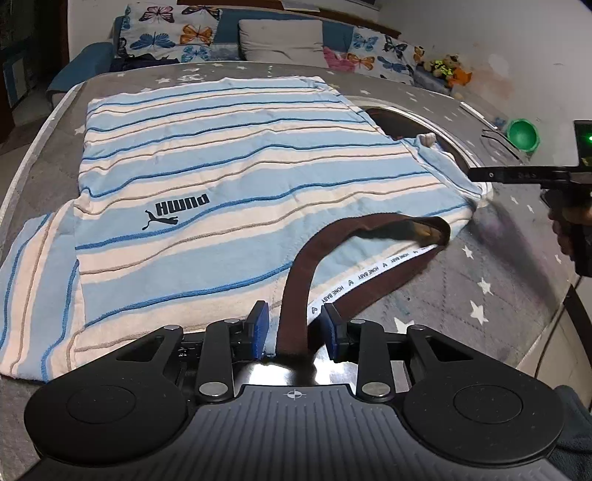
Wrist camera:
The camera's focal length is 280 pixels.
Which is closest to the camera between point (400, 346) and the brown collar near (370, 236)? -> Point (400, 346)
Say which is more distant from the camera: the point near (522, 134) or the blue-and-cream striped shirt near (229, 192). -> The point near (522, 134)
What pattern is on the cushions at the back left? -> Colourful butterflies
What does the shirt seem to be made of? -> It seems to be made of soft knitted fabric.
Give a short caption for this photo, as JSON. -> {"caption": "A striped shirt laid out on a star-patterned surface in front of a black gripper"}
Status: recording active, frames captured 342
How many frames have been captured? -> 342 frames have been captured.
